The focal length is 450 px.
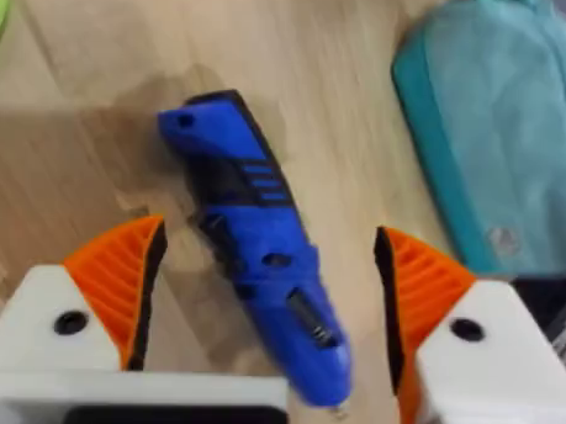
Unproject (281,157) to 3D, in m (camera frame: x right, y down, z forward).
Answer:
(-0.001, -0.033, 0.270)

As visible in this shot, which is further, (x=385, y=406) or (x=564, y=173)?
(x=385, y=406)

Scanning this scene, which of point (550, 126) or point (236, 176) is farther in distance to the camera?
point (550, 126)

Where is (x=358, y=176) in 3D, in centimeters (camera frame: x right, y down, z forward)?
(5.1, -2.4, 31.1)

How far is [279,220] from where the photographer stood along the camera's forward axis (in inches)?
8.98

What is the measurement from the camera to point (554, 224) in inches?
13.17

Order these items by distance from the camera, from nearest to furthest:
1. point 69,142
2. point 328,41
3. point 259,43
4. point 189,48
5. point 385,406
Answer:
point 69,142 < point 189,48 < point 259,43 < point 328,41 < point 385,406

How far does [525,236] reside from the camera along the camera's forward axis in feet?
1.148

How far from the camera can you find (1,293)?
193mm

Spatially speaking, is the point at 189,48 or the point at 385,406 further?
the point at 385,406

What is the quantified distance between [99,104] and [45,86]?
23mm

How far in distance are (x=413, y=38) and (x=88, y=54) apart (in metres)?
0.206

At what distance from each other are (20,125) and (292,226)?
0.135m

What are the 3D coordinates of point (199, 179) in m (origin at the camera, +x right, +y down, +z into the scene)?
(-0.041, -0.016, 0.215)

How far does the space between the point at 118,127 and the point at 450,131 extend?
218 millimetres

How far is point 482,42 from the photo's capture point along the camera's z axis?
0.273 metres

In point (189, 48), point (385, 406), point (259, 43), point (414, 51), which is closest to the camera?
point (189, 48)

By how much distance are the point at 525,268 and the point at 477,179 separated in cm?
10.0

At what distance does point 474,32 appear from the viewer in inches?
10.72

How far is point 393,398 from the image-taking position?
0.375m

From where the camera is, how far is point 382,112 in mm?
315

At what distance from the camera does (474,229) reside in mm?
360

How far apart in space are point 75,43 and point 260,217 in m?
0.114
